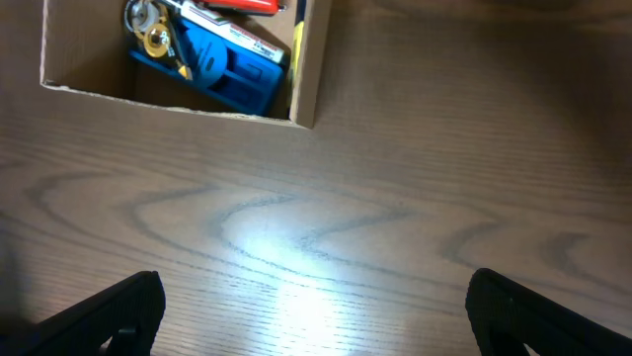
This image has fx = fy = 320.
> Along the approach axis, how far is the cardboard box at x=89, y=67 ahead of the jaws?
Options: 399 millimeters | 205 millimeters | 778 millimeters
205 millimeters
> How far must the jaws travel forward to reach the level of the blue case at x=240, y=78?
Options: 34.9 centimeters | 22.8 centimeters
22.8 centimeters
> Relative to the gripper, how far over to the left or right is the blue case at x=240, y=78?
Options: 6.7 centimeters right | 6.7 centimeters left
6.7 centimeters left
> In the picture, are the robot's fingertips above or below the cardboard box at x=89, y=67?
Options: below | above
below
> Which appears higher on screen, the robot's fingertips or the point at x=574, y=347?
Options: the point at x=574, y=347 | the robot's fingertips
the robot's fingertips
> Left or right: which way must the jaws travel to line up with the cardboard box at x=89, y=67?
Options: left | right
left
